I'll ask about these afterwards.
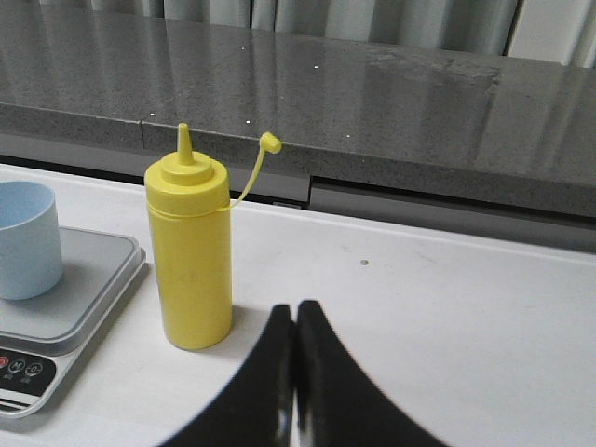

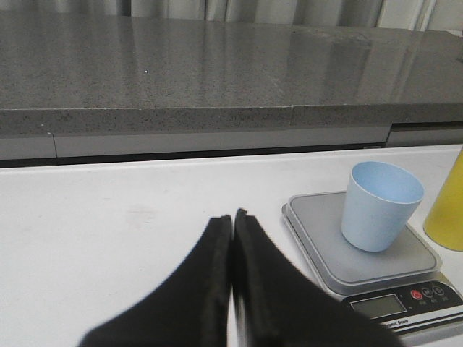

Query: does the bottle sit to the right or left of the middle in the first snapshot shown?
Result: Left.
